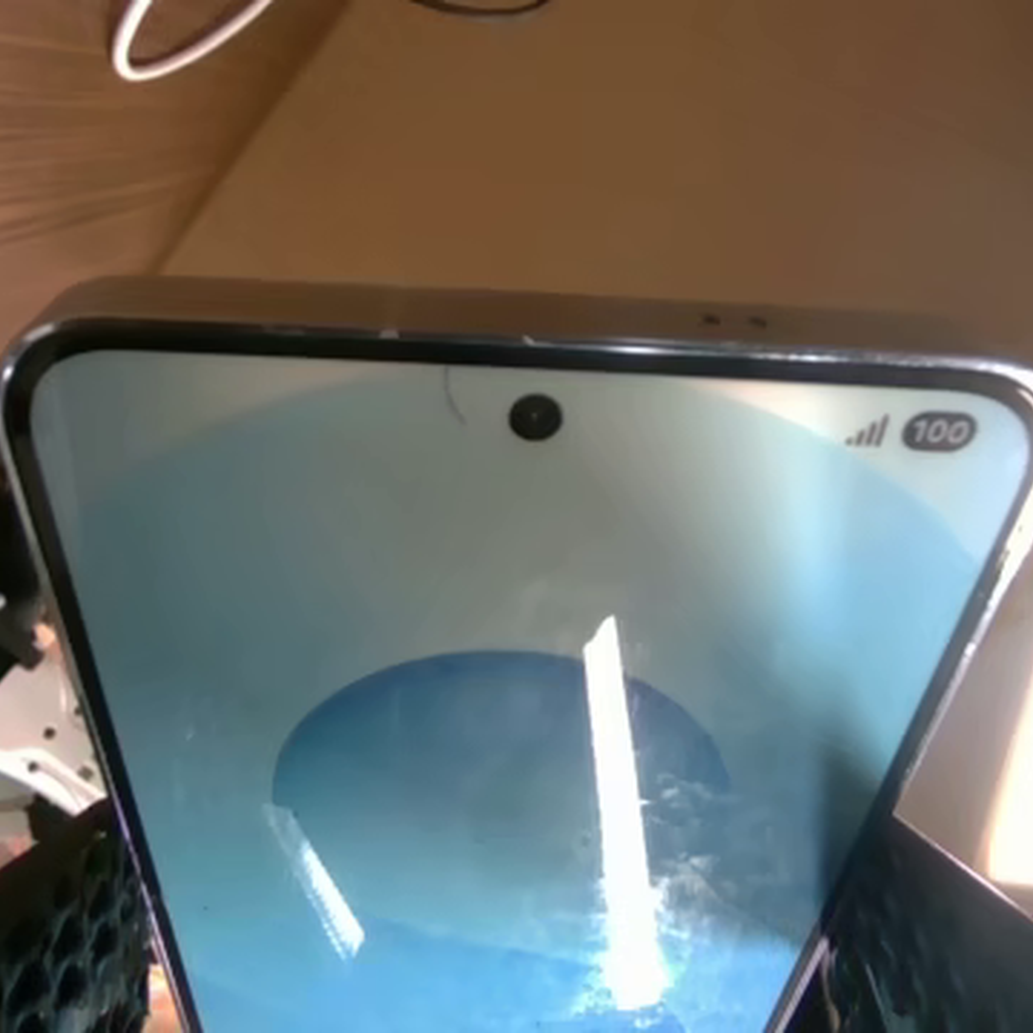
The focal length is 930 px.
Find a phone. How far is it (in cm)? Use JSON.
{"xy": [526, 569], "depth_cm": 7.0}
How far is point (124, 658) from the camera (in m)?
0.075
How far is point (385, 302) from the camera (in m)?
0.064
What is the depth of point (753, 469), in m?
0.065
